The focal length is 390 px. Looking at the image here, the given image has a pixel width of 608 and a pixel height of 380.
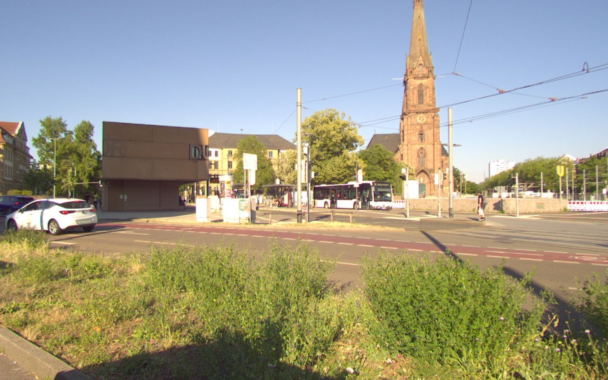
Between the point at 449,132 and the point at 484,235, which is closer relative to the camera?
the point at 484,235

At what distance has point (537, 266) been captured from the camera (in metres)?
9.02

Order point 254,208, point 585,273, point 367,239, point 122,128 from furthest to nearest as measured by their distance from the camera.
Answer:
point 122,128
point 254,208
point 367,239
point 585,273

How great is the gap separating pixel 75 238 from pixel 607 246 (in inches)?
705

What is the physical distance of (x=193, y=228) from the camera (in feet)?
59.3

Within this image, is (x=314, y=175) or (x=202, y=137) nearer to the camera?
(x=314, y=175)

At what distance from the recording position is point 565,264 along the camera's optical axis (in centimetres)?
916

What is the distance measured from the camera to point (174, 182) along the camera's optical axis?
36232mm

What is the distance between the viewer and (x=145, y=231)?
17.1 m

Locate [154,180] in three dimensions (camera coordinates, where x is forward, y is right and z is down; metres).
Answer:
(33.61, -13.20, -0.78)

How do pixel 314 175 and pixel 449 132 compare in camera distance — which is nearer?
pixel 314 175

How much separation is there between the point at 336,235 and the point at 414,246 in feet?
11.4

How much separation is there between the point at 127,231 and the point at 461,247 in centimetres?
1335

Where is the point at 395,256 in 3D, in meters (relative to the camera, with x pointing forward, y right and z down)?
(10.05, 2.25, 1.61)

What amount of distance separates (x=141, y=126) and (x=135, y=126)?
443 mm

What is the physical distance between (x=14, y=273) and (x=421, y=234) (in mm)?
13905

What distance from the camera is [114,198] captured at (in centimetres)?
3538

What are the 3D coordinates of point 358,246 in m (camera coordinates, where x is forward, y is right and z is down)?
(11.98, 1.62, 1.64)

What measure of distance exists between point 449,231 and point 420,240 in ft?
17.9

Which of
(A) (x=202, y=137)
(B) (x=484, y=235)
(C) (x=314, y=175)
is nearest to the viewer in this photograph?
(B) (x=484, y=235)

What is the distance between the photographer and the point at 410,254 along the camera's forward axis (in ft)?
34.8

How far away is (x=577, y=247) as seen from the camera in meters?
12.7

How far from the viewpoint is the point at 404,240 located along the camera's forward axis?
45.9 feet
